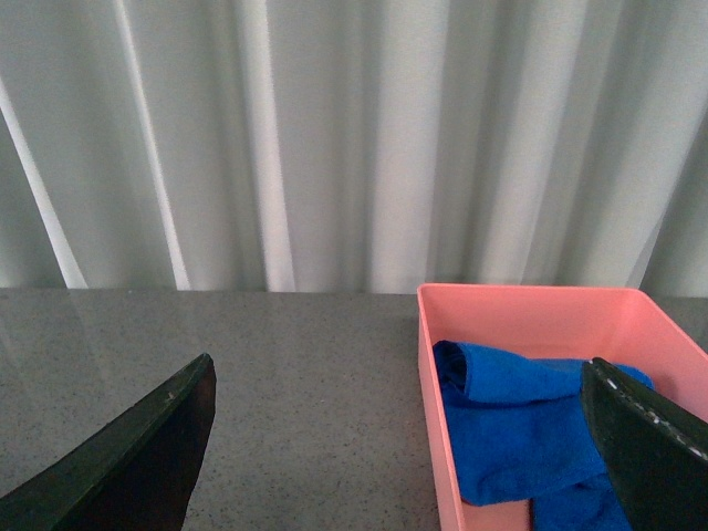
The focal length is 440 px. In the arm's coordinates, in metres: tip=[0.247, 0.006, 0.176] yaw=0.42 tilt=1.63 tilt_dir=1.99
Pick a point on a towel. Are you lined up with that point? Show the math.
Towel: at (514, 426)
Spot straight below the gripper: below the picture
Offset right in the picture ≈ 0.135 m
Offset up in the picture ≈ 0.219 m
Picture right, in the arm's axes = (cos(yaw), sin(yaw)) = (cos(0.42), sin(0.42)) = (0.913, 0.408)
Picture up, in the arm's axes = (-sin(yaw), cos(yaw)) = (-0.408, 0.913)
Move = offset right × picture right + offset up × picture up = 0.135 × (0.913, 0.408) + 0.219 × (-0.408, 0.913) = (0.034, 0.255) m
New position = tip + move = (0.247, 0.006) + (0.034, 0.255) = (0.281, 0.261) m
Distance to move = √(0.034² + 0.255²) = 0.257 m
Lined up (within 0.02 m)? 0.257 ≥ 0.02, so no
